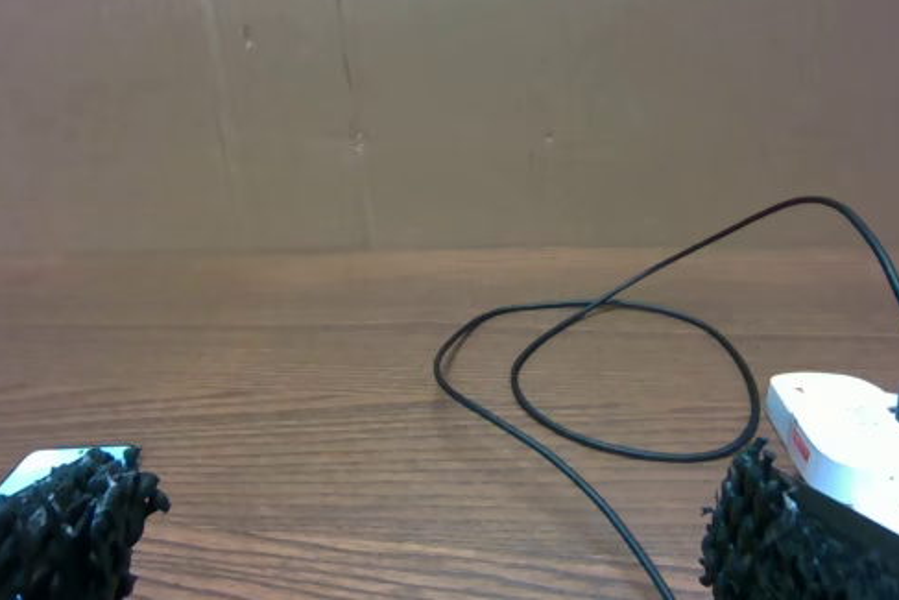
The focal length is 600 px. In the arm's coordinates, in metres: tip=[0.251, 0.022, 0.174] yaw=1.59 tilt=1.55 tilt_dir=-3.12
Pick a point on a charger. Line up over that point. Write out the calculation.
Charger: at (874, 438)
Going straight down, the gripper lands: below the image
Error right in the image: about 0.194 m
Error up in the image: about 0.143 m
Image right, in the arm's axes = (cos(yaw), sin(yaw)) = (cos(1.59), sin(1.59)) = (-0.019, 1.000)
Image up, in the arm's axes = (-sin(yaw), cos(yaw)) = (-1.000, -0.019)
Move = error right * image right + error up * image up = 0.194 * (-0.019, 1.000) + 0.143 * (-1.000, -0.019) = (-0.147, 0.191) m
Goal = tip + move = (0.251, 0.022) + (-0.147, 0.191) = (0.104, 0.213) m
Length of the move = sqrt((-0.147)^2 + 0.191^2) = 0.241 m
Lined up already (within 0.02 m)? 0.241 >= 0.02, so no
